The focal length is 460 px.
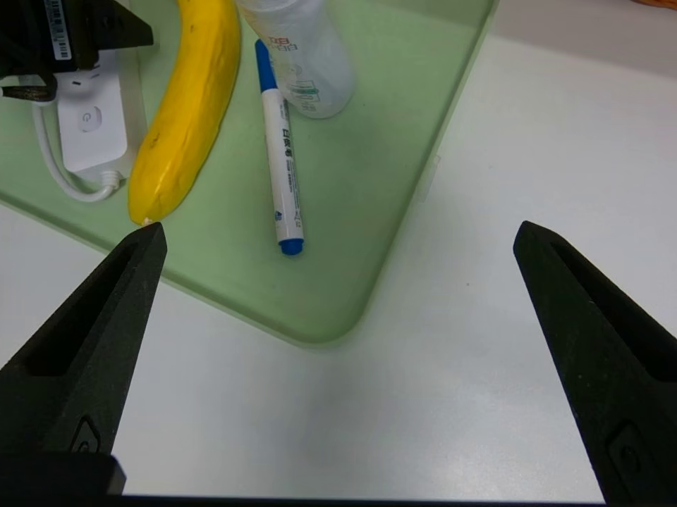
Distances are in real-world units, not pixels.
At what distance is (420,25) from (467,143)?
0.09 metres

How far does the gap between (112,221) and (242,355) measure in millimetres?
135

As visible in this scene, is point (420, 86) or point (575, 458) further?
point (420, 86)

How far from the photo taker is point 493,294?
0.891 feet

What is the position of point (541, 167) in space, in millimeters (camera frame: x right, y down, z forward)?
(118, -51, 280)

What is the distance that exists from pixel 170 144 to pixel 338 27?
5.45 inches

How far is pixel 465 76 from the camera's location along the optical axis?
290 millimetres

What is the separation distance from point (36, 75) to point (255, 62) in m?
0.14

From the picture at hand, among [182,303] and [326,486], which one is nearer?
[326,486]

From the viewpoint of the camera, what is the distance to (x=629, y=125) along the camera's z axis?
277 mm

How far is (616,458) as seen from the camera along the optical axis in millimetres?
79

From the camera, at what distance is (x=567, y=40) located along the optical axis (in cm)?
29.0

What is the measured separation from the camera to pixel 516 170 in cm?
28.1

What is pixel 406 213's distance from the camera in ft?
0.93

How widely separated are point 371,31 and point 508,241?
16.2 cm

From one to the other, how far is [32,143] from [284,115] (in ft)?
0.67

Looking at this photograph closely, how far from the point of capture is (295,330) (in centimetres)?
28.2

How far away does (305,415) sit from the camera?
275 millimetres

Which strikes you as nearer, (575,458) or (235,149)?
(575,458)

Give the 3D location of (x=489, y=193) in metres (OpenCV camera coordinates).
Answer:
(0.089, -0.036, 0.281)

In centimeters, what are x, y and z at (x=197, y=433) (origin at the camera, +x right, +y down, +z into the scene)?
(-9.0, 11.4, 28.1)
